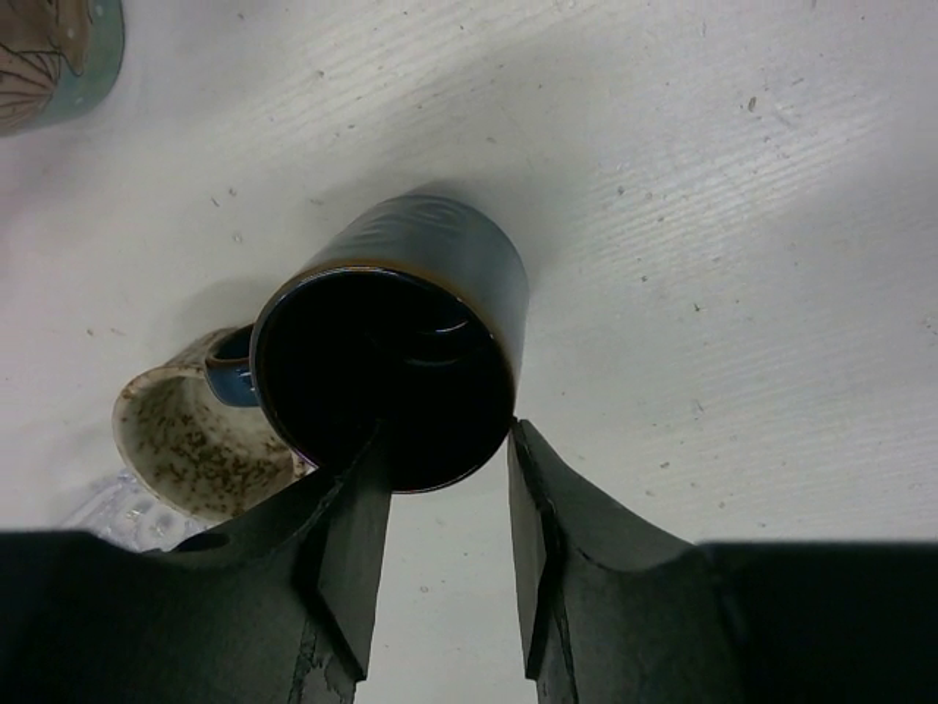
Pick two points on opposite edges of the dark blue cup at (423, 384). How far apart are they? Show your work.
Real span ≈ 5.9 cm
Opposite edges: (311, 261), (490, 457)
Span in pixels = sqrt((490 - 311)^2 + (457 - 261)^2) = 265 px
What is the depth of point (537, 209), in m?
0.186
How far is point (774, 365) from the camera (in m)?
0.202
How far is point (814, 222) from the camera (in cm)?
17.7
